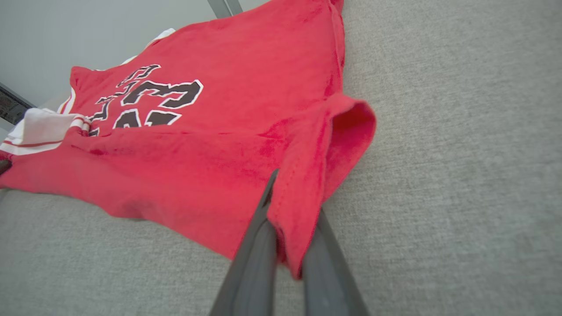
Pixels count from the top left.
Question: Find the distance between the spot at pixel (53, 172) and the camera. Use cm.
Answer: The spot at pixel (53, 172) sits about 19.3 centimeters away.

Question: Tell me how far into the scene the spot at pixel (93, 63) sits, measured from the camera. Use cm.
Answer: About 72.5 centimeters.

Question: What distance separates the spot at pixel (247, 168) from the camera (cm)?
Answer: 12.8 centimeters from the camera.

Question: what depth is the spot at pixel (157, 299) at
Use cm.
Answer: 11.2 centimeters or so.

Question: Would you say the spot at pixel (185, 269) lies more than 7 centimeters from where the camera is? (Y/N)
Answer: Y.

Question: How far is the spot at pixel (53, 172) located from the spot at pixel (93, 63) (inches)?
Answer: About 30.3 inches.

